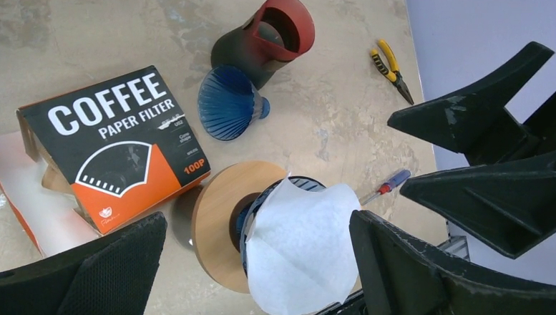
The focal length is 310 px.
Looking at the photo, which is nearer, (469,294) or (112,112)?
(469,294)

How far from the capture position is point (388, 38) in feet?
2.226

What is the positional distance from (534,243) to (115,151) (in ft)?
1.112

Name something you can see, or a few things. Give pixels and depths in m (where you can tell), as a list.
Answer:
- red carafe (265, 36)
- dark blue dripper (257, 204)
- filter (304, 241): 0.196 m

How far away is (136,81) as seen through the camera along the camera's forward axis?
12.63 inches

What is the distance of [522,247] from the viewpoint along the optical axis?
18.3cm

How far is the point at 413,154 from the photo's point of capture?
67.7 cm

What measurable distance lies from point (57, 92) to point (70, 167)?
10.1cm

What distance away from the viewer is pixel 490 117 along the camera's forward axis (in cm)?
25.2

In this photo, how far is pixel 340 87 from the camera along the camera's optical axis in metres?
0.572

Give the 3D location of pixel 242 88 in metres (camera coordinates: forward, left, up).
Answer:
(0.420, 0.047, 0.094)

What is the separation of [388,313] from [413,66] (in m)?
0.730

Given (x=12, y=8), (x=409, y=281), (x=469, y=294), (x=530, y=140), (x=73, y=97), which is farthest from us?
(x=12, y=8)

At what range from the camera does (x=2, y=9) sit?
0.309 metres

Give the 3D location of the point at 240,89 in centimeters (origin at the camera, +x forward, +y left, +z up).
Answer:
(42.3, 5.1, 9.2)

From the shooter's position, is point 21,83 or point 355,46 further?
point 355,46

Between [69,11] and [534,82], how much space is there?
78.0cm

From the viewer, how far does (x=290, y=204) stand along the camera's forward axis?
7.66 inches
